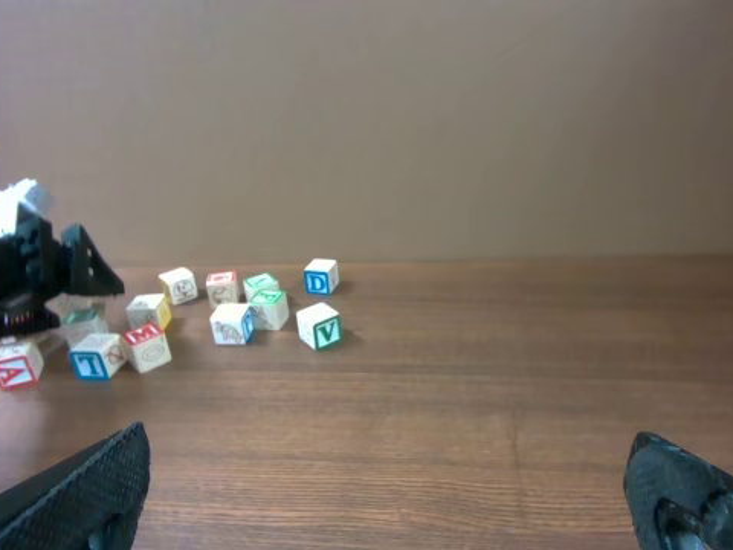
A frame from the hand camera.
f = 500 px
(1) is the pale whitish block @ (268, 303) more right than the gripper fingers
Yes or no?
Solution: No
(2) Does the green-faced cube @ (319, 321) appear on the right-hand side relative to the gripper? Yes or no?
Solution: No
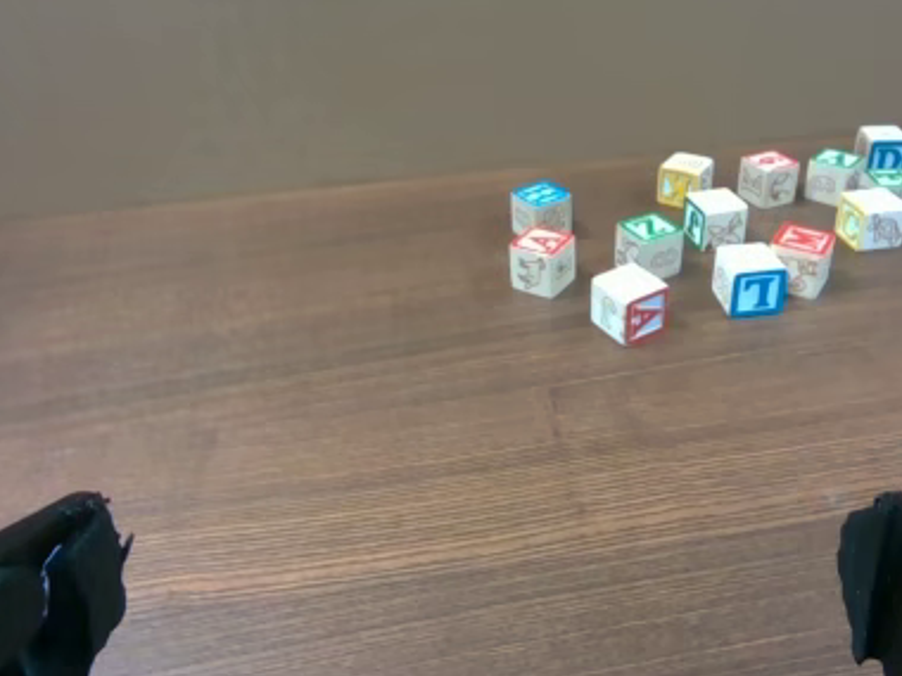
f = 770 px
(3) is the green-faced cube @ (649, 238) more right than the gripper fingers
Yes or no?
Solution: Yes
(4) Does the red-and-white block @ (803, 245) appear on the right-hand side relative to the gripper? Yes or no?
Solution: Yes
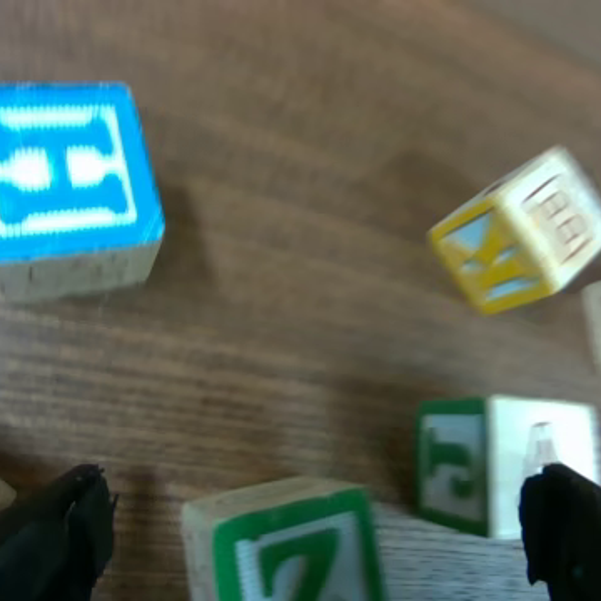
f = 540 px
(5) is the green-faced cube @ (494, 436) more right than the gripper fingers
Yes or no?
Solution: Yes
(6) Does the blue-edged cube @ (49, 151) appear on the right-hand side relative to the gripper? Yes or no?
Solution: No
